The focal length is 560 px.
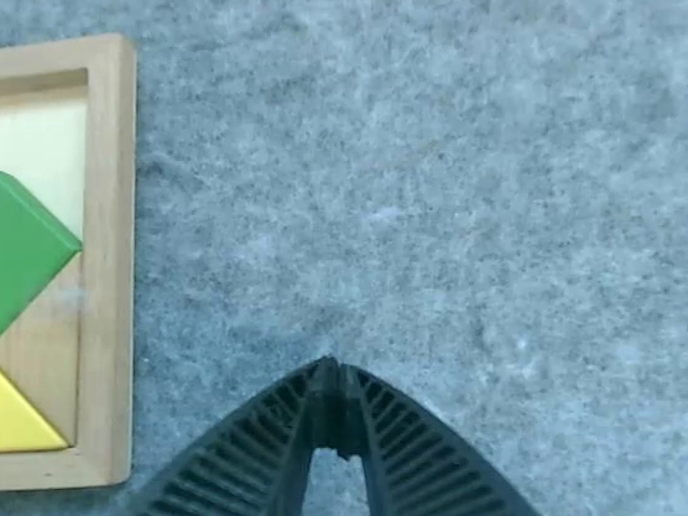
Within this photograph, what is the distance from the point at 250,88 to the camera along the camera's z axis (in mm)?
160

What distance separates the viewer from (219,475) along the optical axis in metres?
0.091

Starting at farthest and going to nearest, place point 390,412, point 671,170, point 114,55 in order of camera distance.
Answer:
1. point 114,55
2. point 671,170
3. point 390,412

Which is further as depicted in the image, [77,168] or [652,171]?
[77,168]

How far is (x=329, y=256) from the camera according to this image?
0.481 feet

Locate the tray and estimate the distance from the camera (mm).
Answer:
(110, 259), 148 mm

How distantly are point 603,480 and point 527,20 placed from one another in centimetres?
12.0

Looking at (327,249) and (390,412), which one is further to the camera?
(327,249)

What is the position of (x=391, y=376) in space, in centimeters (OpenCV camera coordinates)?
(1.2, 3.0, 13.8)

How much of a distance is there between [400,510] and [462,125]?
101mm

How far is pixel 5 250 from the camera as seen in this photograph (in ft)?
0.495

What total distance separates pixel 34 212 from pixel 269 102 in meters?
0.068

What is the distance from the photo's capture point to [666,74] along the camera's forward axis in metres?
0.142

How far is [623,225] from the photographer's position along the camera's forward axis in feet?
0.447

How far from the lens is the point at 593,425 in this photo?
0.128 metres

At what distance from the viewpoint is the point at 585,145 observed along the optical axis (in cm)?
14.2

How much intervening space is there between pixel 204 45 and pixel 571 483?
0.499ft

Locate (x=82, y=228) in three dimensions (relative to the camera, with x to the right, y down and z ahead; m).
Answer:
(-0.068, -0.008, 0.150)
